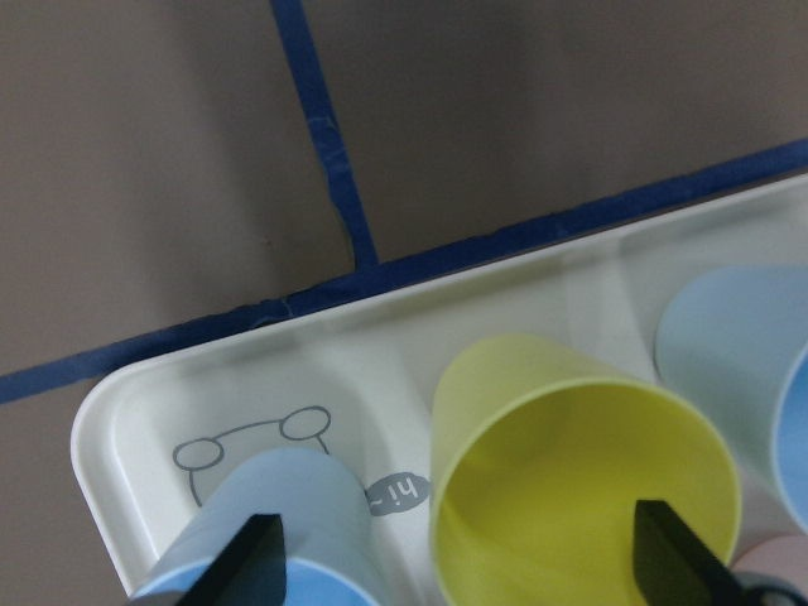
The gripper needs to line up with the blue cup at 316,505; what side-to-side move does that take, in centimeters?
left: 3.9 centimeters
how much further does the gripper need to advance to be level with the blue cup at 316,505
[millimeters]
approx. 12 millimeters
